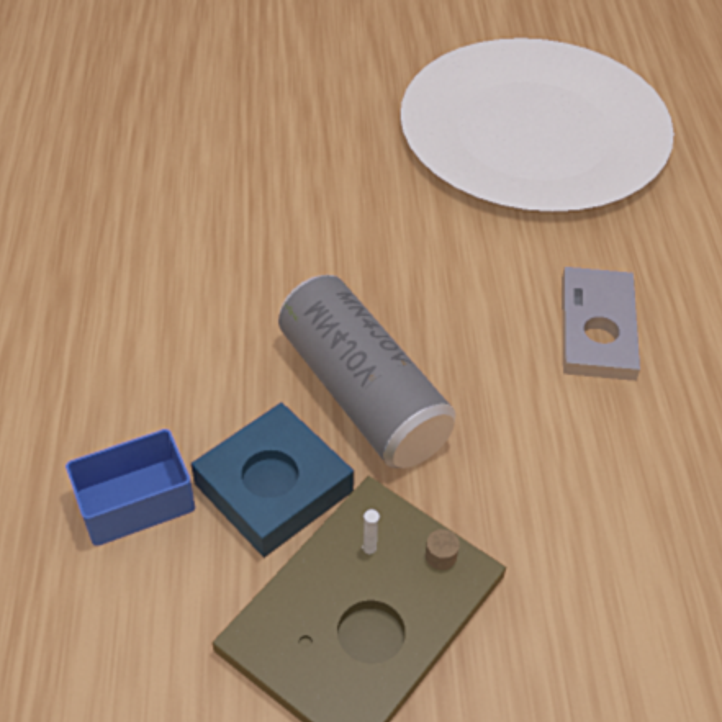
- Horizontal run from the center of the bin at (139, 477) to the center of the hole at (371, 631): 168 mm
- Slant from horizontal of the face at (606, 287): 0°
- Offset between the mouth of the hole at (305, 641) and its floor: 3 mm
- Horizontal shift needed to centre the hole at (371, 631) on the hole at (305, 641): 36 mm
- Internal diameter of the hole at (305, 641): 7 mm
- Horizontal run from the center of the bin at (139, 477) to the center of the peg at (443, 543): 187 mm
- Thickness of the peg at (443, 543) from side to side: 18 mm
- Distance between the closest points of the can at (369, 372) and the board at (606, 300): 97 mm
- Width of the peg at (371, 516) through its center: 8 mm
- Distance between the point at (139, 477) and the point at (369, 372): 155 mm
